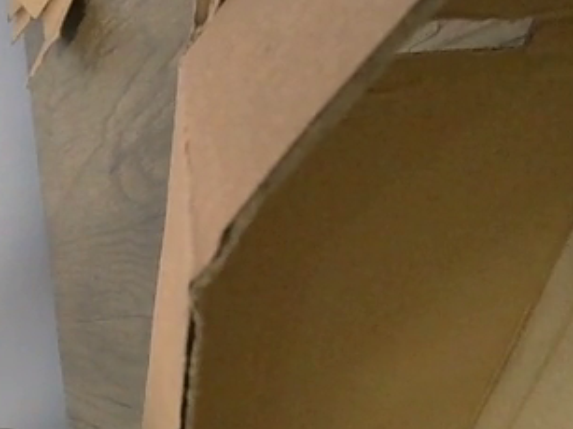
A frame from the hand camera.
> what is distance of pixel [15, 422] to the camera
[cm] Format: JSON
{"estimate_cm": 67.6}
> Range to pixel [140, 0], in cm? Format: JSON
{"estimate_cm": 41.6}
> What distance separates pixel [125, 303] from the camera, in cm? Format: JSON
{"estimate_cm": 47.9}
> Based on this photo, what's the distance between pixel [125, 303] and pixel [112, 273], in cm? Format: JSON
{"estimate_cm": 2.9}
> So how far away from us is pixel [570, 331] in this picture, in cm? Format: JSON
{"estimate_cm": 16.5}
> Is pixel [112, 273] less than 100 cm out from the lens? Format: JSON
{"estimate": true}
